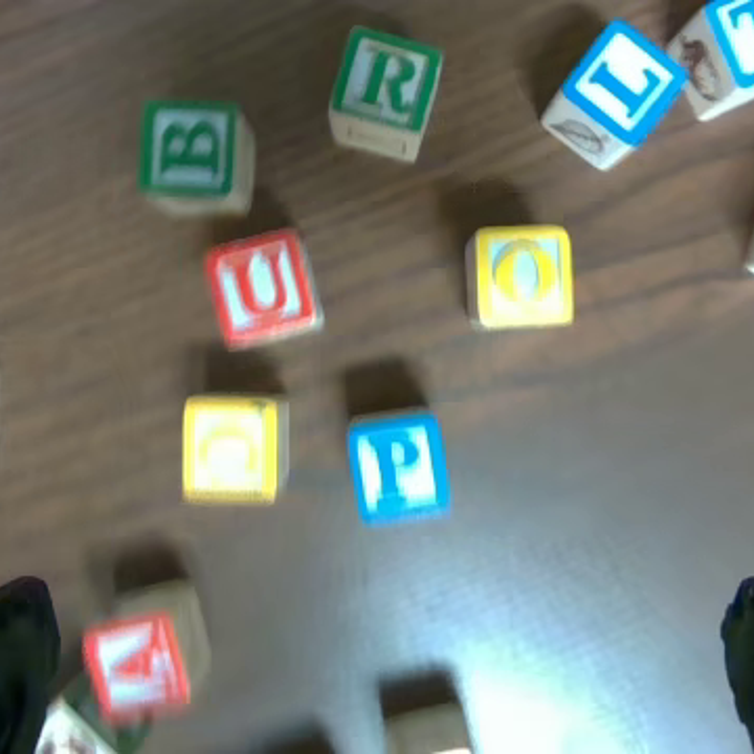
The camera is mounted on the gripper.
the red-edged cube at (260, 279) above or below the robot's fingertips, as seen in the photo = above
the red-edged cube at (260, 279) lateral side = left
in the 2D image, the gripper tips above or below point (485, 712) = above
